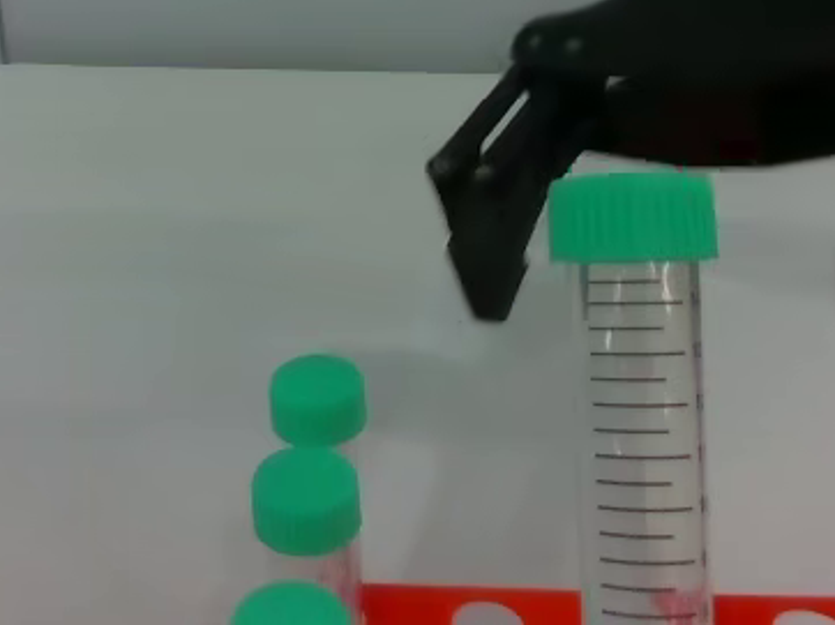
Would you mind estimating how wide the green cap located at x=305, y=487 is (m)? Reply in plain English.
It measures about 0.020 meters.
Camera-to-green cap located at x=305, y=487 range (m)? Reply in plain English.
Depth: 0.270 meters.
